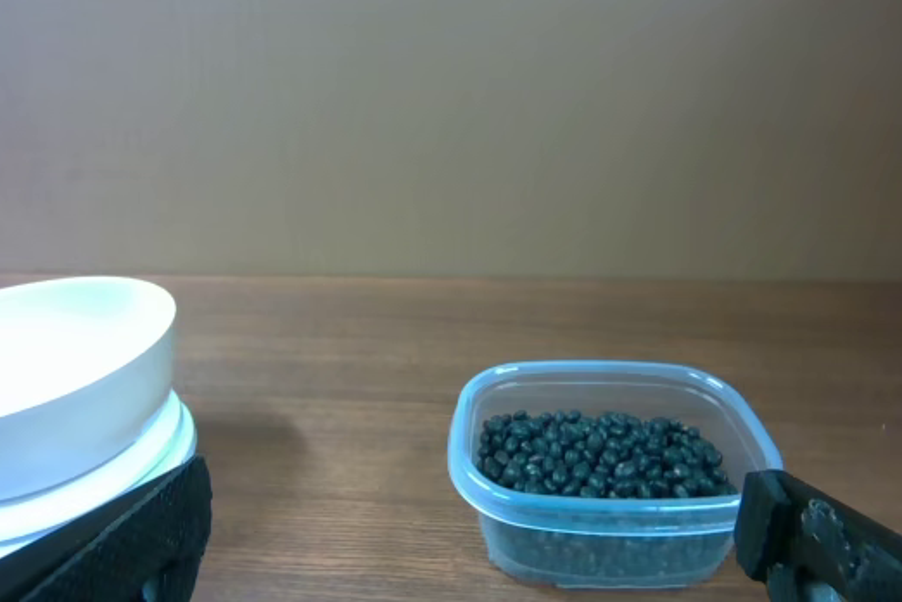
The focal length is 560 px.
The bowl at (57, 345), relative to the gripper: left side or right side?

Left

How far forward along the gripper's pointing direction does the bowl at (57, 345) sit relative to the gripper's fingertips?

Approximately 25.8 cm

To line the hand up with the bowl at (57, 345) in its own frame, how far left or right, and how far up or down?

29.5 cm to the left and 12.2 cm down

